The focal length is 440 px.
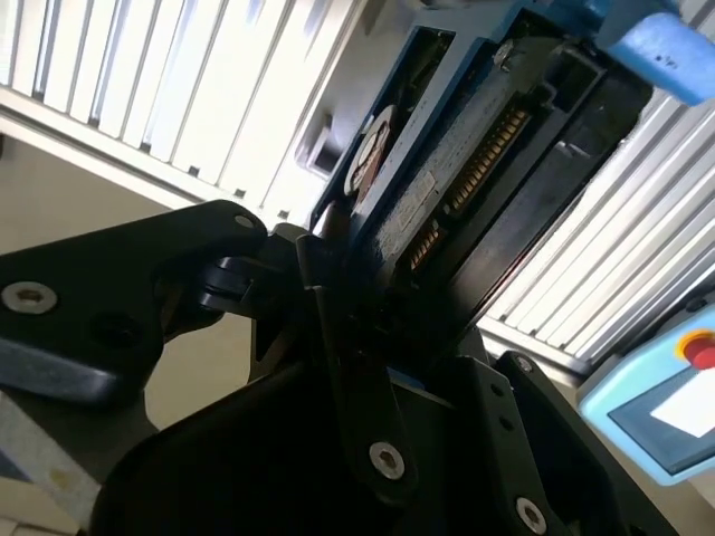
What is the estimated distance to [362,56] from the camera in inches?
12.28

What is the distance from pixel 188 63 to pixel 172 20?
1.08 inches

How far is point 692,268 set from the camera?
41.5 cm

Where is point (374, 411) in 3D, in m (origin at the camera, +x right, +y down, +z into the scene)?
(0.003, 0.023, 0.072)

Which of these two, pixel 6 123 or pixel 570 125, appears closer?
pixel 570 125

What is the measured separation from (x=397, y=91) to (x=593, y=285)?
1.139ft

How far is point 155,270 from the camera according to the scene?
79mm

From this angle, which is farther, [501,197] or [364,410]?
[501,197]

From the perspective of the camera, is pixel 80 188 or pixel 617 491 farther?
pixel 80 188

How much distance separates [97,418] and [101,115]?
1.147ft

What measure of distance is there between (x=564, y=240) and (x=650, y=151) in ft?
0.316

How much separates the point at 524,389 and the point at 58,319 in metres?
0.098

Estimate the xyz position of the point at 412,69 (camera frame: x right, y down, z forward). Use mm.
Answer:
(19, -71, 153)

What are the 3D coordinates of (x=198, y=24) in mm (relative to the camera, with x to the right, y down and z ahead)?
(-112, -173, 305)

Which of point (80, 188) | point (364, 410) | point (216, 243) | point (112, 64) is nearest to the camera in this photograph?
point (364, 410)

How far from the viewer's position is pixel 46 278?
6.6cm

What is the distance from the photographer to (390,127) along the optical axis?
0.146 meters

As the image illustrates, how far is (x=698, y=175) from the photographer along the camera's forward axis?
0.368m

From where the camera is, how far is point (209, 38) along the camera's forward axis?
310 millimetres

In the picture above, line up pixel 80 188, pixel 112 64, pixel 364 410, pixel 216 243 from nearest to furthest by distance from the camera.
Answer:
pixel 364 410 < pixel 216 243 < pixel 112 64 < pixel 80 188

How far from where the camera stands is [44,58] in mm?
315

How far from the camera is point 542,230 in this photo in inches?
3.53

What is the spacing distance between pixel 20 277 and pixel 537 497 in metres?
0.087
